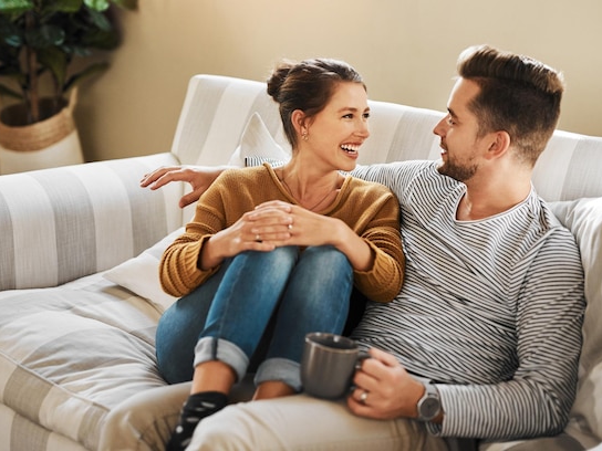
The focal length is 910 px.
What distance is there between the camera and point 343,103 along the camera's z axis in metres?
1.89

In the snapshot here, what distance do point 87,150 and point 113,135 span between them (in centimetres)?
21

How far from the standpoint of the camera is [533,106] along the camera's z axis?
170cm

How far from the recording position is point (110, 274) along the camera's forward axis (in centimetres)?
226

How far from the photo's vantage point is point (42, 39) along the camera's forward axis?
3.56 metres

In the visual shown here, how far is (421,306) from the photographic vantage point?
1.71 meters

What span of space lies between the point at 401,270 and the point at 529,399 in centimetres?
38

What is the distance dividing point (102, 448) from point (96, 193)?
3.33 feet

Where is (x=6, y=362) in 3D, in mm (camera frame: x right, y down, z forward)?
(-611, 283, 1905)

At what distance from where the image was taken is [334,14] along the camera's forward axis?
2.95 m

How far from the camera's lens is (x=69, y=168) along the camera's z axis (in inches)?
98.0

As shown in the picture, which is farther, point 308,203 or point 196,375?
point 308,203

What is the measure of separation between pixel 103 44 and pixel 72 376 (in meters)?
2.18

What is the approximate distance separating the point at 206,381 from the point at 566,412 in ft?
1.96

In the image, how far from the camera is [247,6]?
326 centimetres

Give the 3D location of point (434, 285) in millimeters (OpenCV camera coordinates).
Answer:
(251, 114, 1722)

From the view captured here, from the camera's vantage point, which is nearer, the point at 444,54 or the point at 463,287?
the point at 463,287

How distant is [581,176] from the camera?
72.9 inches

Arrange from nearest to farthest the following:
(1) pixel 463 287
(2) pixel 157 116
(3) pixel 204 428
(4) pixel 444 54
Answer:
1. (3) pixel 204 428
2. (1) pixel 463 287
3. (4) pixel 444 54
4. (2) pixel 157 116

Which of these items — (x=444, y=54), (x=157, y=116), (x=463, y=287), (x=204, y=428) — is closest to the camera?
(x=204, y=428)

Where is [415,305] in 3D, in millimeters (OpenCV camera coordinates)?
(215, 151, 1715)

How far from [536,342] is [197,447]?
0.59m

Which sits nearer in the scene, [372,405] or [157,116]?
[372,405]
